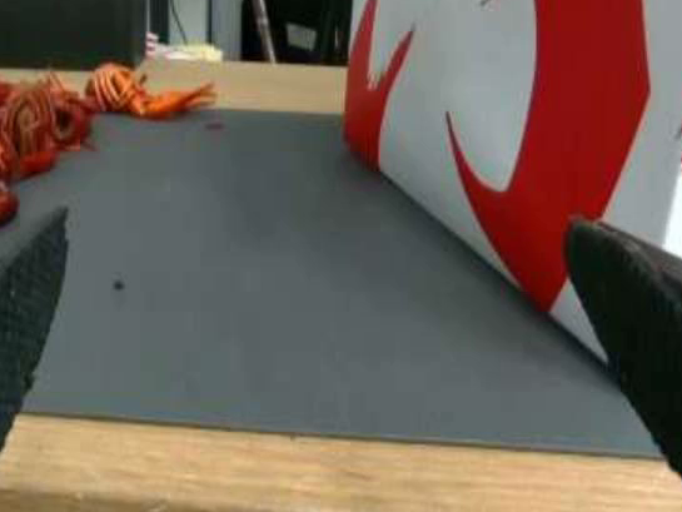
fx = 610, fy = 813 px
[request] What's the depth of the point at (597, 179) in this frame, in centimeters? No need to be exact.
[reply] 26 centimeters
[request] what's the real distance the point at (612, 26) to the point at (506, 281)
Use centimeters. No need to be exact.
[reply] 11 centimeters
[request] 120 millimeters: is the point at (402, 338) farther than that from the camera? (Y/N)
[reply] Y
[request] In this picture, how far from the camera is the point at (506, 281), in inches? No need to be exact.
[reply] 13 inches
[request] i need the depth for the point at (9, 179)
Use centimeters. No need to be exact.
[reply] 38 centimeters
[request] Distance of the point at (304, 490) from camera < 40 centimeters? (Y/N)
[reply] Y
